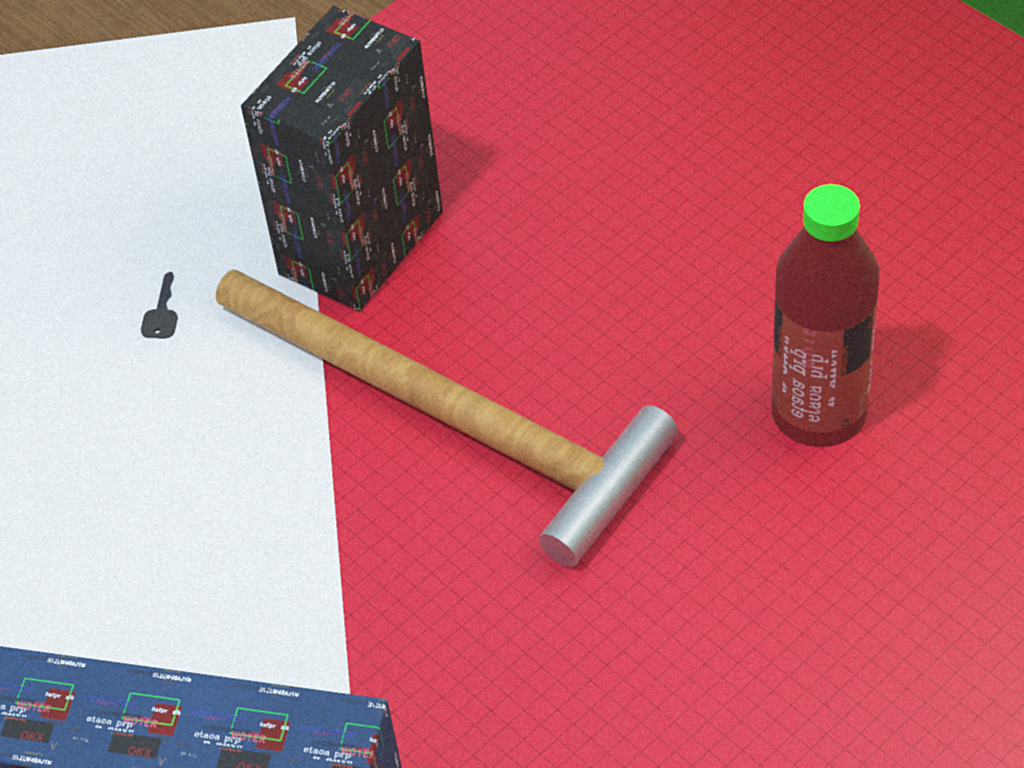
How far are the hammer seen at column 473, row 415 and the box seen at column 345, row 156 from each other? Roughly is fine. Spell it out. seventeen centimetres
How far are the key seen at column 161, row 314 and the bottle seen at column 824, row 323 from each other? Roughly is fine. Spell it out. forty-four centimetres
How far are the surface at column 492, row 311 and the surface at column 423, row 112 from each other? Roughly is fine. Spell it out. thirteen centimetres
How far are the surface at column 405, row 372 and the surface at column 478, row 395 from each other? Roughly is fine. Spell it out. five centimetres
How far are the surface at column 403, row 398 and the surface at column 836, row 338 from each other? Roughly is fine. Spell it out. twenty-eight centimetres
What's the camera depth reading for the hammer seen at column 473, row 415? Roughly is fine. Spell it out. one hundred forty-one centimetres
